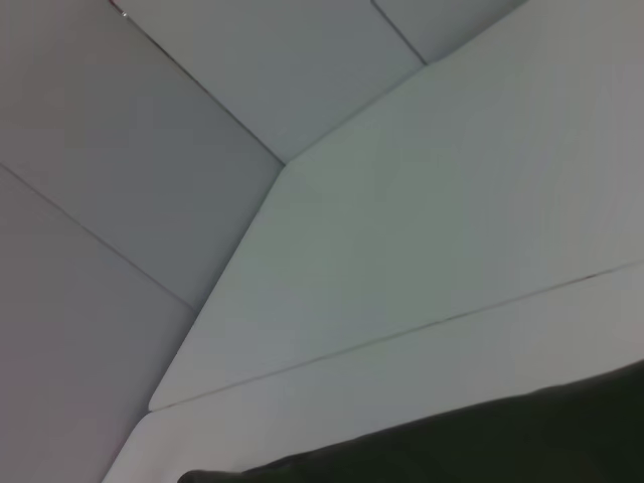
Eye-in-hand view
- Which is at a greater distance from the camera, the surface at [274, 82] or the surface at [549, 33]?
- the surface at [274, 82]
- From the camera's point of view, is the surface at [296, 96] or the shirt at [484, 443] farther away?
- the surface at [296, 96]
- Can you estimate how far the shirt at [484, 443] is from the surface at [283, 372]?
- ~32.1 cm
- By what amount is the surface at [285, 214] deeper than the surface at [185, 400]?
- ~22.8 cm
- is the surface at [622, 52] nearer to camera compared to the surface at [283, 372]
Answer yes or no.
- yes
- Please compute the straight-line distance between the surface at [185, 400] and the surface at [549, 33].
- ~64.7 cm
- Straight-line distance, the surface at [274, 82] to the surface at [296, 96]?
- ~4.7 cm
